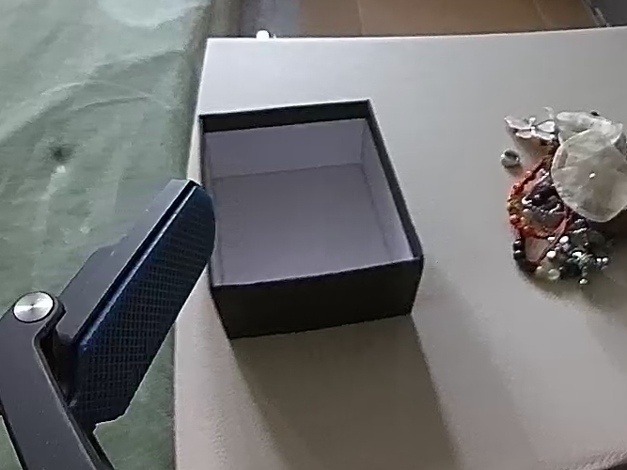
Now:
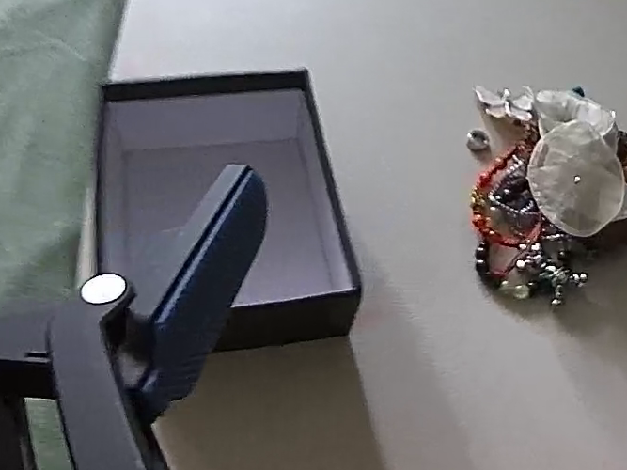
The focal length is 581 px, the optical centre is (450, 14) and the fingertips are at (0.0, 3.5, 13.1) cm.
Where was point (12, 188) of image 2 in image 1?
[113, 211]
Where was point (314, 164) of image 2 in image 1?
[378, 179]
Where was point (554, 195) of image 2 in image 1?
[574, 189]
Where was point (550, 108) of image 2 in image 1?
[567, 124]
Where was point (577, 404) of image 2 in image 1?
[607, 366]
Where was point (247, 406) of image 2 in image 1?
[326, 374]
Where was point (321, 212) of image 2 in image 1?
[384, 216]
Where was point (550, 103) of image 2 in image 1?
[567, 121]
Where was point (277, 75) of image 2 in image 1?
[345, 105]
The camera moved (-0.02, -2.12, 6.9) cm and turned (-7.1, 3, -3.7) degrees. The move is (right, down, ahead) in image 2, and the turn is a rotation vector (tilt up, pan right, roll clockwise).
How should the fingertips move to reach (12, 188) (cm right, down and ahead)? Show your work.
Match in image 1: (113, 211)
Lens distortion: too large to triangulate
Depth by eye ≈ 23.0 cm
Right of the camera ≈ -22.9 cm
Down from the camera ≈ 9.1 cm
From the fingertips = (right, down, depth) - fingertips = (-22.9, 9.1, 23.0) - (0.0, 3.5, 13.1) = (-22.9, 5.6, 9.9) cm
Between the fingers? no
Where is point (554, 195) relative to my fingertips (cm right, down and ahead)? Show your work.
Match in image 1: (574, 189)
Lens distortion: small
Corrected for the turn = (574, 189) rotated by (7.1, -3, 3.7) degrees = (531, 118)
Shift in y = 118 - 195 = -77 px
Pixels from centre = 118 - 14 = 104 px
Depth = (focal length × move down - pixels from centre × move ahead) / shift = (581 × (-2.12) - 104 × 6.9) / (-77) = (-1231.72 - 717.6) / (-77) = -1949.32 / (-77) = 25.3 cm
Right of the camera ≈ 4.7 cm
Down from the camera ≈ 8.2 cm
From the fingertips = (right, down, depth) - fingertips = (4.7, 8.2, 25.3) - (0.0, 3.5, 13.1) = (4.7, 4.7, 12.2) cm
Between the fingers? no
